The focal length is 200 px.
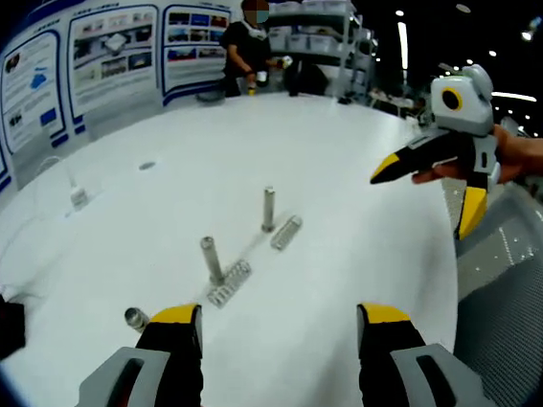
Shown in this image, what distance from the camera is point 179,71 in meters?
1.723

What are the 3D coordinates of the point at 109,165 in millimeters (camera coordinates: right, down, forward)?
(-419, -104, 397)

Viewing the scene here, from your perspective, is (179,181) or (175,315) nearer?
(175,315)

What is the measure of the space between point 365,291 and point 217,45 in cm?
279.8

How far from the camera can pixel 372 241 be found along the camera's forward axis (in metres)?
0.237

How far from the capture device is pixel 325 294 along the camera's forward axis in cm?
17.9

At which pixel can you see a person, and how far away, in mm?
[255, 44], 1085 mm

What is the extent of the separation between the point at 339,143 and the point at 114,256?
0.563m

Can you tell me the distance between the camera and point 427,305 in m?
0.157

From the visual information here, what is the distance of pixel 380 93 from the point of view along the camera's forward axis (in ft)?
15.096

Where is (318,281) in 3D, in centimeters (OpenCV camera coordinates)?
(4.8, 7.9, 19.2)

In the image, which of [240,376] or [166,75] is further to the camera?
[166,75]

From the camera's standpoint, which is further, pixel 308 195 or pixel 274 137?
pixel 274 137

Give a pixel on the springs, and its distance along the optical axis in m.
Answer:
[232, 283], 0.186 m

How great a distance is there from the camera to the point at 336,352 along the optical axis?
13.1 cm

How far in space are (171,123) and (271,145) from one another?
0.470m

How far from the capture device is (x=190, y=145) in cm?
47.3

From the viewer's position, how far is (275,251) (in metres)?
0.222

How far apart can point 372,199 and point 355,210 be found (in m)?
0.053
